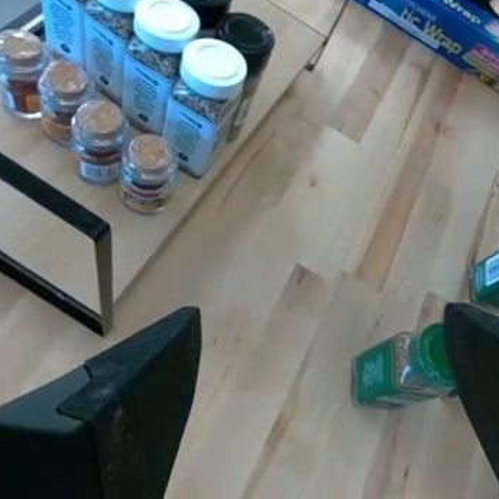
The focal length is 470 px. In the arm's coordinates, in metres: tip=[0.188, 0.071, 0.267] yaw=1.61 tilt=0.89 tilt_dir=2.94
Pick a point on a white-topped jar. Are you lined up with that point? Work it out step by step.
White-topped jar: pixel (211, 71)
Where the gripper would land if it went straight down: (182, 445)
Error right in the image ≈ -0.018 m (as if seen from straight overhead; perspective puts the point's pixel right of the landing spot)
Error up in the image ≈ 0.217 m
Image right, in the arm's axes = (cos(yaw), sin(yaw)) = (cos(1.61), sin(1.61)) = (-0.039, 0.999)
Image up, in the arm's axes = (-sin(yaw), cos(yaw)) = (-0.999, -0.039)
Move = error right × image right + error up × image up = -0.018 × (-0.039, 0.999) + 0.217 × (-0.999, -0.039) = (-0.216, -0.026) m
Goal = tip + move = (0.188, 0.071) + (-0.216, -0.026) = (-0.028, 0.045) m
Length of the move = √((-0.216)² + (-0.026)²) = 0.218 m
Lined up (within 0.02 m)? 0.218 ≥ 0.02, so no
